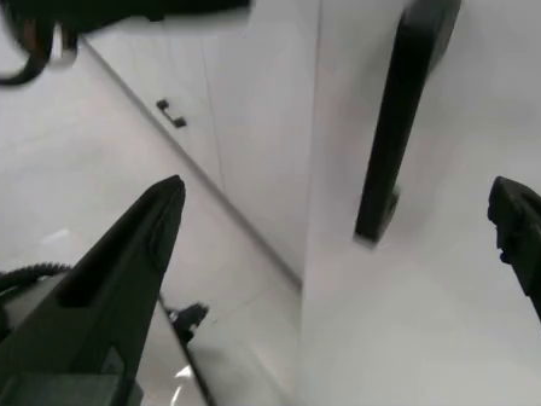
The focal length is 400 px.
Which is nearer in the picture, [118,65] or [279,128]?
[279,128]

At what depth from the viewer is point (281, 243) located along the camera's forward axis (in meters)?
0.68

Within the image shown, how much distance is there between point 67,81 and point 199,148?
0.71m

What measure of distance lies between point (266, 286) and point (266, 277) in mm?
22

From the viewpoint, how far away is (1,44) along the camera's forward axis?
1.42m

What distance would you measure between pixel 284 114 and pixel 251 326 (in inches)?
17.56

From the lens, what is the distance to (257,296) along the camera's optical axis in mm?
789

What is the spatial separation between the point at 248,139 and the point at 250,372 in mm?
405

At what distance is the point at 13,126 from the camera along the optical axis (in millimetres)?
1161

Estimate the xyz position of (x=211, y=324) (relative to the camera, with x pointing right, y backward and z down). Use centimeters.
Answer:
(-11.0, -76.8, 23.2)

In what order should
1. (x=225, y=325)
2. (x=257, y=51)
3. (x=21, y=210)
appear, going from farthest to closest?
1. (x=21, y=210)
2. (x=225, y=325)
3. (x=257, y=51)

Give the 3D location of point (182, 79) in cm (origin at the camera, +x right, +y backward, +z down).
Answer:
(-15.5, -72.1, -22.1)

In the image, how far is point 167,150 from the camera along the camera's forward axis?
3.500 feet

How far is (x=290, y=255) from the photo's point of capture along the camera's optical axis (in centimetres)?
68.1

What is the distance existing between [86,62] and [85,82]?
0.12 metres

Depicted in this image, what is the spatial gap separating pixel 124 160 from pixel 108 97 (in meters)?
0.28

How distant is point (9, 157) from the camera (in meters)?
1.08

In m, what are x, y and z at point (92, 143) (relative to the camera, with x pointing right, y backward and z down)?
(-0.468, -1.094, -0.158)

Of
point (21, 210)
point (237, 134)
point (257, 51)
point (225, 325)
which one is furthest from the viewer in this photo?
point (21, 210)

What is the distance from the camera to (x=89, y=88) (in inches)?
49.22

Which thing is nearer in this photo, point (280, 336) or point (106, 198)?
point (280, 336)

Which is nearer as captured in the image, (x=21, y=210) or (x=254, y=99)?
(x=254, y=99)

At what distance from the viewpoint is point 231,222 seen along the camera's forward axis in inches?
35.91
